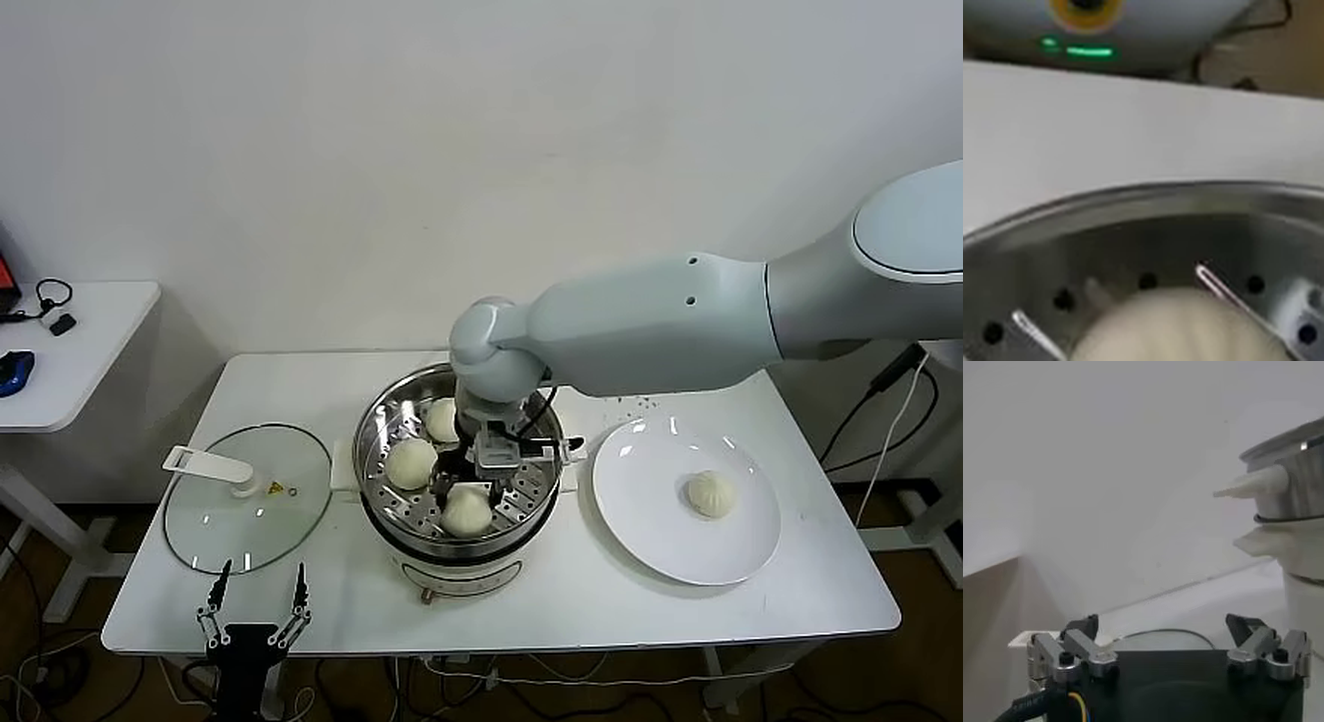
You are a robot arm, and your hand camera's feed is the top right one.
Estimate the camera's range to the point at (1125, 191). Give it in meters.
That's 0.176 m.
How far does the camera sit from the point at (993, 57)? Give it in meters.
Its depth is about 0.989 m.
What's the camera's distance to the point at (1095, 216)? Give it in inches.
That's 7.0 in.
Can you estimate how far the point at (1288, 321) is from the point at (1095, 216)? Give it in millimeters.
100 mm
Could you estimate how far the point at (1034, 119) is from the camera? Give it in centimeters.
About 38.7 cm from the camera.
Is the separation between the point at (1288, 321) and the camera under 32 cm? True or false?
true
